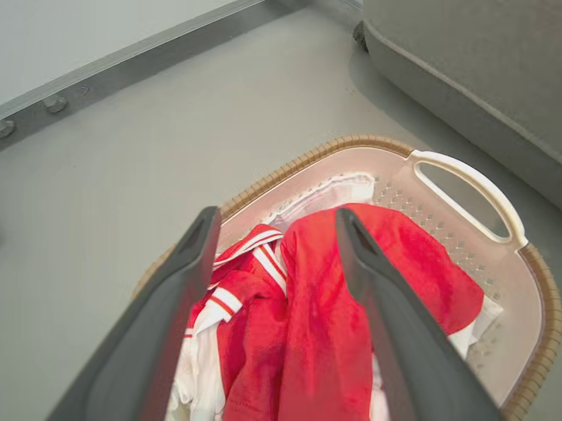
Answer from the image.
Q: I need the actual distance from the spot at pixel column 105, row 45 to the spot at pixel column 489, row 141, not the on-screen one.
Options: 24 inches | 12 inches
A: 24 inches
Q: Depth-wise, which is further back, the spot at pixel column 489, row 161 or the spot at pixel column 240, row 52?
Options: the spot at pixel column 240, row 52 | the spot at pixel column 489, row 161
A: the spot at pixel column 240, row 52
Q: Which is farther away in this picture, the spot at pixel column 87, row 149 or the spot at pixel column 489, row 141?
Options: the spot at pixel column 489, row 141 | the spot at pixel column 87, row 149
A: the spot at pixel column 87, row 149
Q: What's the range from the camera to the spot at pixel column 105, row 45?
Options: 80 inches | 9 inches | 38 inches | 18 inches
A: 18 inches
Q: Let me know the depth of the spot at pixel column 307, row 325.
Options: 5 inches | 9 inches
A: 9 inches
